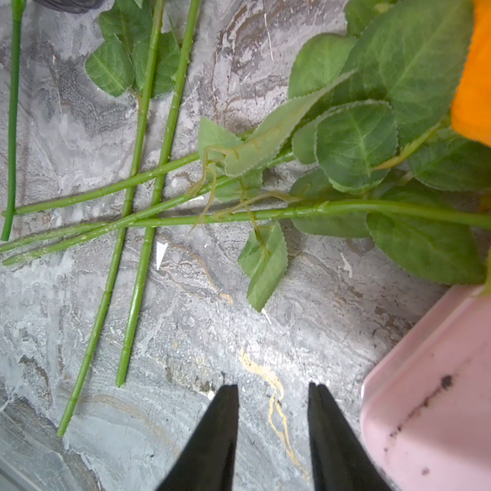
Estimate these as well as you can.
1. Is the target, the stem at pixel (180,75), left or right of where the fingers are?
left
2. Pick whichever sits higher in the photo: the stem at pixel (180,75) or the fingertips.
the stem at pixel (180,75)
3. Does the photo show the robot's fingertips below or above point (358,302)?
below
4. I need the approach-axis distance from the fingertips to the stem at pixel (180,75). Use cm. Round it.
14
